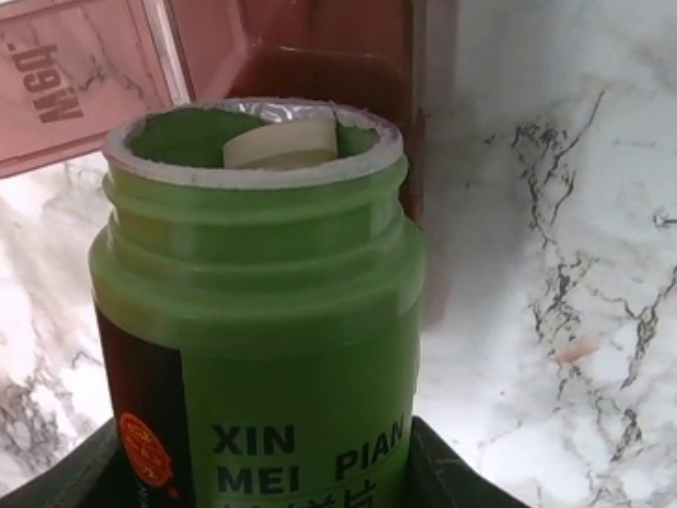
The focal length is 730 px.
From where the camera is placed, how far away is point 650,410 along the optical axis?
0.193m

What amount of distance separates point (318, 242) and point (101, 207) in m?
0.119

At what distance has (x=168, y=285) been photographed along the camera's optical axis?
0.297ft

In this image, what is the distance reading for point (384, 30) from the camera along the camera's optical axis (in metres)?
0.107

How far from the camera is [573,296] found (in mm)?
169

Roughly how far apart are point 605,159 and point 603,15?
0.095 ft

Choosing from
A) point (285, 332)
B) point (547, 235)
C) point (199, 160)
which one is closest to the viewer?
point (285, 332)

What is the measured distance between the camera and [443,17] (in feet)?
0.415

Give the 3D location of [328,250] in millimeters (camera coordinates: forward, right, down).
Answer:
(91, -1, 0)

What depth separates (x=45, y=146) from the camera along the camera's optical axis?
0.399 ft

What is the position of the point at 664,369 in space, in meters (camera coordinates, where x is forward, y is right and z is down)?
(0.179, 0.080, 0.028)

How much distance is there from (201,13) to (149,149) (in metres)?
0.023

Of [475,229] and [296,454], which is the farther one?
[475,229]

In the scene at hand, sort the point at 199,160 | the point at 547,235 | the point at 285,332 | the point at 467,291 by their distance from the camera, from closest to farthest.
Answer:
the point at 285,332 → the point at 199,160 → the point at 547,235 → the point at 467,291

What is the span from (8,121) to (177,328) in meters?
0.052

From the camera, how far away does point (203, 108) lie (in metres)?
0.112

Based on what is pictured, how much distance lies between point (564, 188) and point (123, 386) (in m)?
0.093

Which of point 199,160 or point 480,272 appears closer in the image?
point 199,160

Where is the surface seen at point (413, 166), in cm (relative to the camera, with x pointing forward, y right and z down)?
(13.6, 1.4, -1.6)

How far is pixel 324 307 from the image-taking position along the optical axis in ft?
0.294

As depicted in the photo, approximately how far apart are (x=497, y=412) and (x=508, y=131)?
0.103 m

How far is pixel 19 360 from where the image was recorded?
281mm

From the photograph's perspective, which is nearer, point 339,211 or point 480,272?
point 339,211
